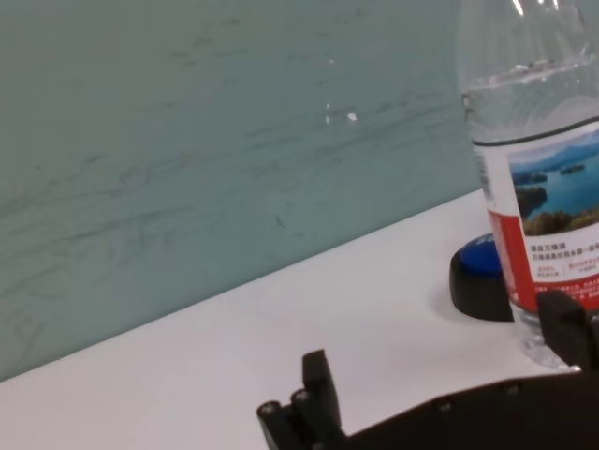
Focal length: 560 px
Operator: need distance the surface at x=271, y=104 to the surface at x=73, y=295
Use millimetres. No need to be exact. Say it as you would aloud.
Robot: two hundred fifty-eight millimetres
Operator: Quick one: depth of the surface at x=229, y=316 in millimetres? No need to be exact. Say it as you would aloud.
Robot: five hundred three millimetres
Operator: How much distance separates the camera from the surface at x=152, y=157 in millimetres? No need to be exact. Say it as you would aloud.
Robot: five hundred twenty-one millimetres
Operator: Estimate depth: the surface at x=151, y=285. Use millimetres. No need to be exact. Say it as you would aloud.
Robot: five hundred forty-three millimetres
